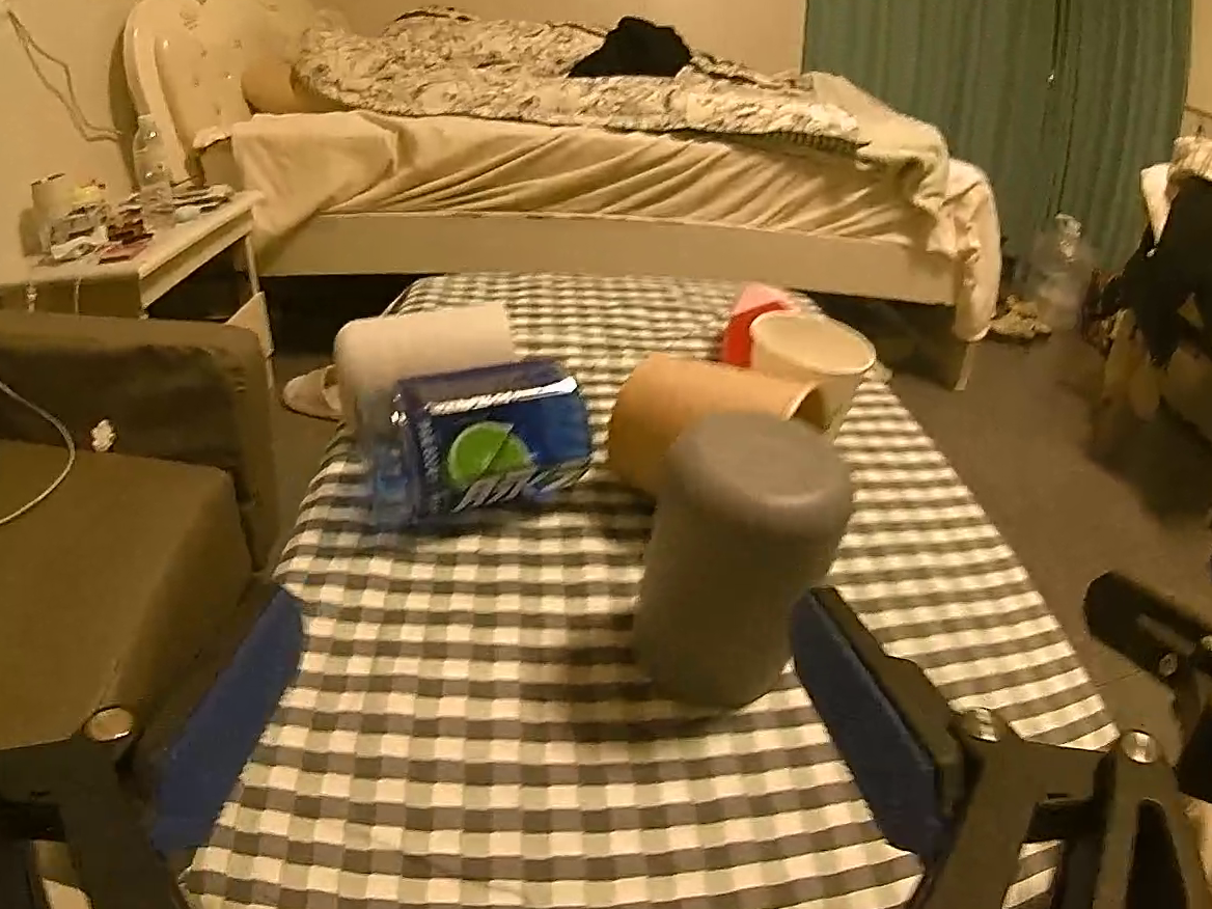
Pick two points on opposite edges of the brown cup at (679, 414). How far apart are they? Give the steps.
Physical size ≈ 8.7 cm
Edge pixels: (607, 443), (774, 377)
Apparent size = √((774 − 607)² + (443 − 377)²) = 180 px
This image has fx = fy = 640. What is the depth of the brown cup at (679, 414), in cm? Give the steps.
Distance = focal length × physical size / apparent size = 640 × 8.7 / 180 = 30.9 cm
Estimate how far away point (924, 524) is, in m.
0.319
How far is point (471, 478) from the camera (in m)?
0.293
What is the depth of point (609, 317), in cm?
53.7
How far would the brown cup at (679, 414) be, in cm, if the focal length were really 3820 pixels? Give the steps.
Distance = focal length × physical size / apparent size = 3820 × 8.7 / 180 = 184.6 cm
